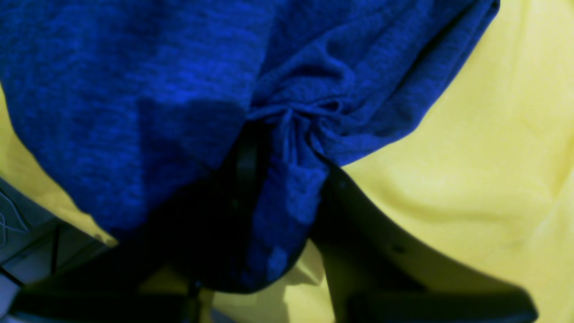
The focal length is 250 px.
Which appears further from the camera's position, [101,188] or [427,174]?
[427,174]

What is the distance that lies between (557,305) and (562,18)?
5.73 inches

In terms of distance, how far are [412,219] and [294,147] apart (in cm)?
7.6

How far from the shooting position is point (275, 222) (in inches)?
3.53

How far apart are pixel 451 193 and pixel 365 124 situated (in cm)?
5.7

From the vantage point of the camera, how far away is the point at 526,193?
11.4 cm

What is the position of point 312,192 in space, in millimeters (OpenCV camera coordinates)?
(9, 11, 86)

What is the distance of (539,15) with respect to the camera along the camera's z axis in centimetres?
9.6

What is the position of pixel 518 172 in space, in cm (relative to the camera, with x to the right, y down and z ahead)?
(10.8, 0.5, 11.3)

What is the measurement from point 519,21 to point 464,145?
5.3 cm

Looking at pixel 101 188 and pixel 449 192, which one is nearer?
pixel 101 188

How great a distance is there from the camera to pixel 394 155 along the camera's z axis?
11.8cm

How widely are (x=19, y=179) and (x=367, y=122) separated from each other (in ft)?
0.536

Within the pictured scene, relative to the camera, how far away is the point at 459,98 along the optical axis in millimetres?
110

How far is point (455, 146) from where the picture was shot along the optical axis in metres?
0.114

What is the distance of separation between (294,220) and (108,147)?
6.7 cm

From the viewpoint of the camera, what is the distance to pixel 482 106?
109 mm

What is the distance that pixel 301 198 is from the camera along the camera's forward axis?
8.6 centimetres

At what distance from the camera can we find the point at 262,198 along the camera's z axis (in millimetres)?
93

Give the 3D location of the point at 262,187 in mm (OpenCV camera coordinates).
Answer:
(-9, 10, 93)

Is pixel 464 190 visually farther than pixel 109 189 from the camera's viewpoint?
Yes
